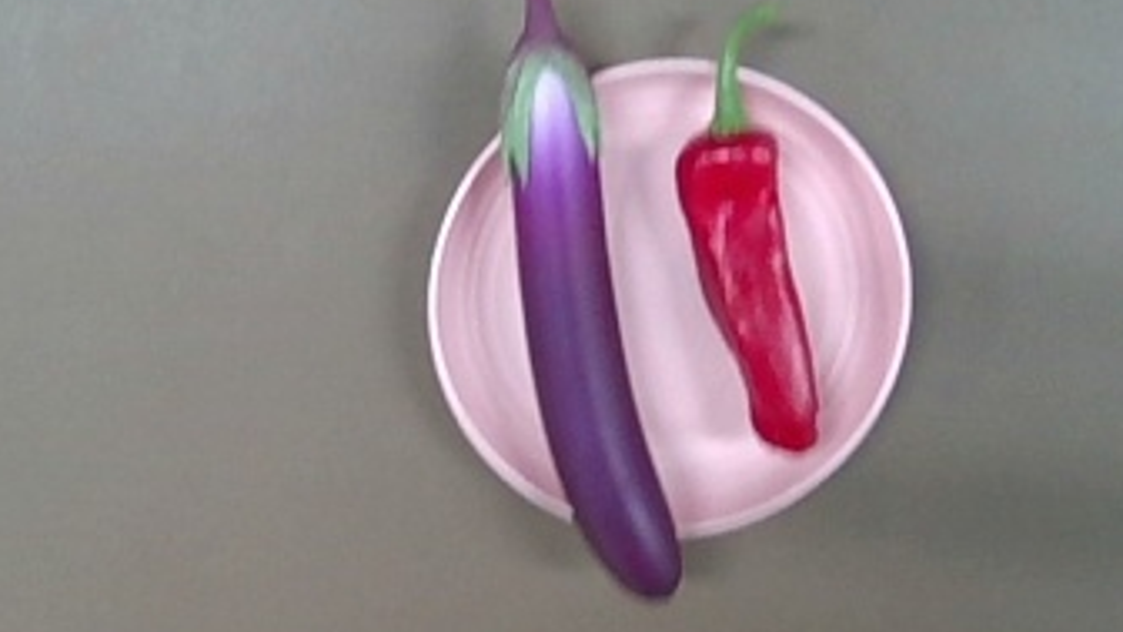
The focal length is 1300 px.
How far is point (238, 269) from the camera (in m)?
0.573
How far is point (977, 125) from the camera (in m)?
0.539
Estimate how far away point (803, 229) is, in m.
0.546
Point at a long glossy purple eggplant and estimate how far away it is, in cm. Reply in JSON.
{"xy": [546, 108], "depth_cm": 48.7}
